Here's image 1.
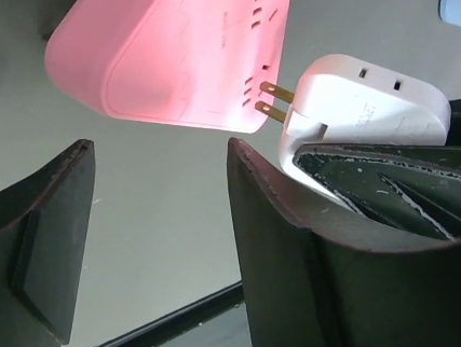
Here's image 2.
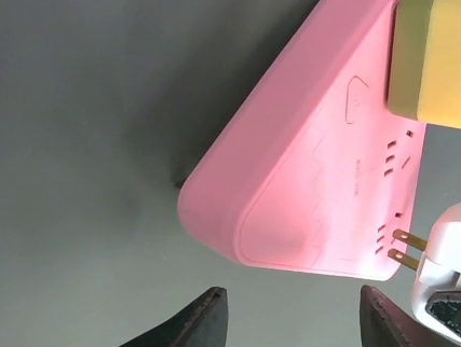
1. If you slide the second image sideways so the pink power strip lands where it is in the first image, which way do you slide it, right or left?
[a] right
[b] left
b
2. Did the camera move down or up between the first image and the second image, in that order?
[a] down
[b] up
b
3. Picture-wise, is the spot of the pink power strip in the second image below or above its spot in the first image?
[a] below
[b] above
a
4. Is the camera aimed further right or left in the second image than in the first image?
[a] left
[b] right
a
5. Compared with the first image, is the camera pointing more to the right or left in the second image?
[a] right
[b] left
b
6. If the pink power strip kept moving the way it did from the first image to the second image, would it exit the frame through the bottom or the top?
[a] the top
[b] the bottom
b
